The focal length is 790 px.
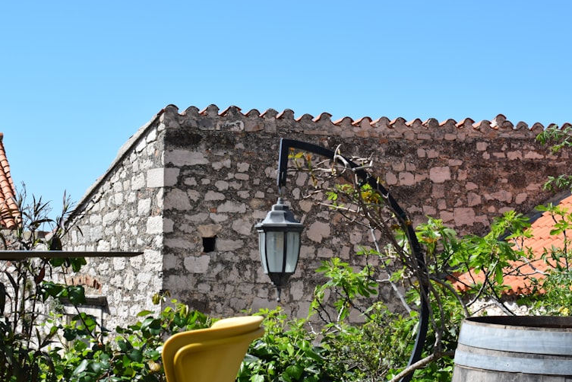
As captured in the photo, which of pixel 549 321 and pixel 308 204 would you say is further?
pixel 308 204

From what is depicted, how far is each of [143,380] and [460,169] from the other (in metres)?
5.11

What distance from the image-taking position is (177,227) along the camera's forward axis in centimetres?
696

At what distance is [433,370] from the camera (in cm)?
363

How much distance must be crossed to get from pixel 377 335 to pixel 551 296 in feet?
2.72

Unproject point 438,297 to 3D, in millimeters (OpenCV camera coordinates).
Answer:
(682, 473, 3539)

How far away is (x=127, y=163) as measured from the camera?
25.2ft

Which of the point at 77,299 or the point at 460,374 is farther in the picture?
the point at 77,299

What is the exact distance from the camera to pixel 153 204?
7086 millimetres

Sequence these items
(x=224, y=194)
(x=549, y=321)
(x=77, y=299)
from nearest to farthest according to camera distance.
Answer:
(x=549, y=321)
(x=77, y=299)
(x=224, y=194)

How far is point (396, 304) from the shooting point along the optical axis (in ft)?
24.1

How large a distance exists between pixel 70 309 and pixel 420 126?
3.97 metres

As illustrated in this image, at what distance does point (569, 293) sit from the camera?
3.58 m

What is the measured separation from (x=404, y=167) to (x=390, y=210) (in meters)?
4.07

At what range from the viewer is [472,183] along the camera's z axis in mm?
7760

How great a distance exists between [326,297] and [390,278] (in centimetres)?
356

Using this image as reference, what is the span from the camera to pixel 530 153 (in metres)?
7.91

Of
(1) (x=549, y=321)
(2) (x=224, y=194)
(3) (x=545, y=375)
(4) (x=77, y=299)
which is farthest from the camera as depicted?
(2) (x=224, y=194)

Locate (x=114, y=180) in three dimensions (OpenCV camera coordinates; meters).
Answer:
(-1.71, -0.10, 7.94)

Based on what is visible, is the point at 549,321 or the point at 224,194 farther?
the point at 224,194

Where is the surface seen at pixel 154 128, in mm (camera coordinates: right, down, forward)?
(-1187, -566, 7200)

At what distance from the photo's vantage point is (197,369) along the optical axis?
1913 millimetres

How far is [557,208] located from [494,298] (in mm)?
603
